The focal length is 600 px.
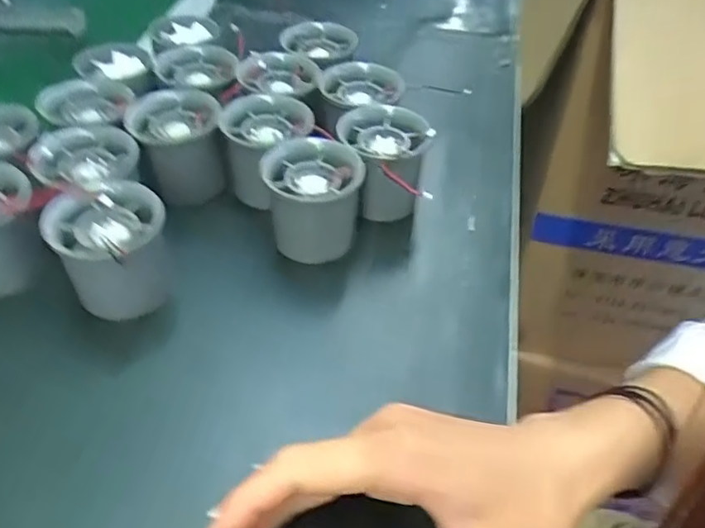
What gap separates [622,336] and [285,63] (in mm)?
466

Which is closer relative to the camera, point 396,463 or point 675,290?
point 396,463

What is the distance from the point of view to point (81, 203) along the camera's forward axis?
0.31 metres

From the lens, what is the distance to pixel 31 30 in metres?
0.54

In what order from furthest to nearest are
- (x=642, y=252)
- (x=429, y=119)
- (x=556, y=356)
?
(x=556, y=356) → (x=642, y=252) → (x=429, y=119)

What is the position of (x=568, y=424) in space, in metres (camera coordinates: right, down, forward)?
(0.091, 0.068, 0.255)

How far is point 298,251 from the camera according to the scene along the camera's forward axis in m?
0.35

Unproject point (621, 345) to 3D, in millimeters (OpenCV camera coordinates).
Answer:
(296, 90, 666)

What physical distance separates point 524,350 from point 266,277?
432mm

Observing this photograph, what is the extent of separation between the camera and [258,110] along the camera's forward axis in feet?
1.25

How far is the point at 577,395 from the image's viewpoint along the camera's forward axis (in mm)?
708

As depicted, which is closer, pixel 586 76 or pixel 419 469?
pixel 419 469

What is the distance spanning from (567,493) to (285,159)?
0.23 meters

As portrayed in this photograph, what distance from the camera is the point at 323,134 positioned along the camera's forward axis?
0.36m

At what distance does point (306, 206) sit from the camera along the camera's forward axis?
325mm

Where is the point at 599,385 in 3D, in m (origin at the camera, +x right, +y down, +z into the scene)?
(0.288, 0.142, 0.703)

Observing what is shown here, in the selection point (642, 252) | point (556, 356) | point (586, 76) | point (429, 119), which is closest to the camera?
point (586, 76)

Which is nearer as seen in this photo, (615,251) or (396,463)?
(396,463)

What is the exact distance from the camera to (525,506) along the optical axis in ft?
0.67

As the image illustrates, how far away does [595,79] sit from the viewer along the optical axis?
1.437 ft

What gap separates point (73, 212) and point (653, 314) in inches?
21.57

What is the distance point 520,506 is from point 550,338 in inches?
19.96

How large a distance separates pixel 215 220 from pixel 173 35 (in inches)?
6.67
